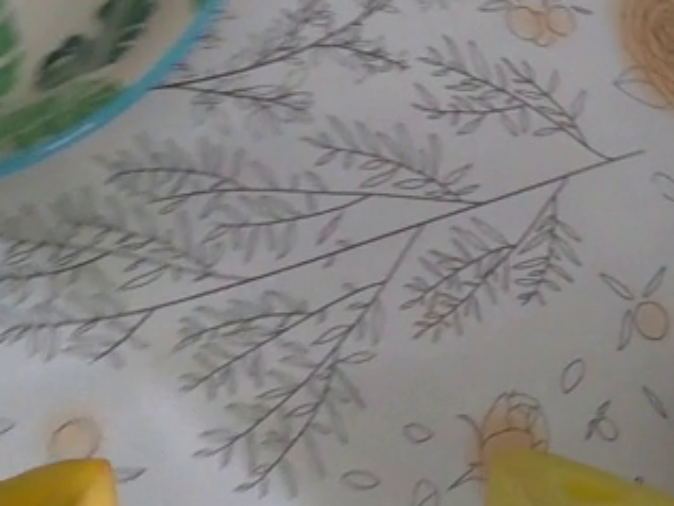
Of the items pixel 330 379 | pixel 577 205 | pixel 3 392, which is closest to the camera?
pixel 3 392

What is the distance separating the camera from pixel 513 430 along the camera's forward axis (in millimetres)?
184

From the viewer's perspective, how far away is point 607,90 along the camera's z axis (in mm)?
208

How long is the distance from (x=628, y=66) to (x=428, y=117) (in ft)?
0.193

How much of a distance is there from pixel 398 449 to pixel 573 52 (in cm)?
10.7

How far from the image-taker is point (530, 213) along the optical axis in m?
0.195

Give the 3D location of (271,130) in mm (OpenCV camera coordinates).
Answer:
(-14, -27, 179)

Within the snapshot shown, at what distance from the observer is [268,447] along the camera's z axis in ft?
0.549

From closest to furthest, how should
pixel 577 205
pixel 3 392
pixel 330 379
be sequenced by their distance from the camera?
pixel 3 392 < pixel 330 379 < pixel 577 205

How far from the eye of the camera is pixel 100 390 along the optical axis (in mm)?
159

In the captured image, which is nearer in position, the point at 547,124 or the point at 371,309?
the point at 371,309

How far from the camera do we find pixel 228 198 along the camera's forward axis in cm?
17.3

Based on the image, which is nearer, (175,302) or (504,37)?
(175,302)

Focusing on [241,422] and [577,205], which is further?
[577,205]

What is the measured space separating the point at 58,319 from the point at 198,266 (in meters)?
0.029

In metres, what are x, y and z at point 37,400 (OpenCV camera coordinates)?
(-0.056, 0.028, 0.155)

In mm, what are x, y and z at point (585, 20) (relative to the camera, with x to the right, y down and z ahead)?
(63, -59, 210)

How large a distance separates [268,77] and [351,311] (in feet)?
0.178

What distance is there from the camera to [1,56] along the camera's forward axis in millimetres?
151

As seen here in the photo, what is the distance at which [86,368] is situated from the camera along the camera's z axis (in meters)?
0.159

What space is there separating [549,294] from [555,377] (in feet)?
0.061

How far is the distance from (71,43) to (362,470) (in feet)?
0.334

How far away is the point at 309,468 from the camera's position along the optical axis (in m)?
0.169
